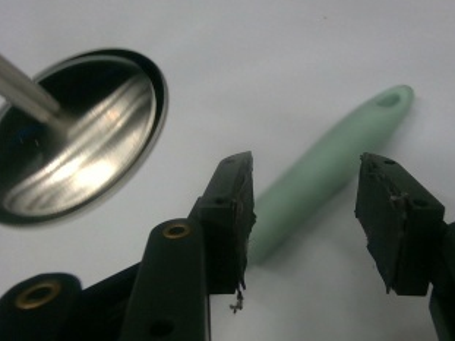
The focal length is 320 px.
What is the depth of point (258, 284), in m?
0.15
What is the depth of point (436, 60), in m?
0.19
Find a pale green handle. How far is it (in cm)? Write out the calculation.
Position in the image: (325, 169)
Edges: (307, 151), (341, 187)
Apparent size = √((341 − 307)² + (187 − 151)²) = 50 px
Real size ≈ 2.6 cm
Depth = focal length × real size ÷ apparent size = 320 × 2.6 ÷ 50 = 16.6 cm
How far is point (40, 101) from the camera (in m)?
0.19
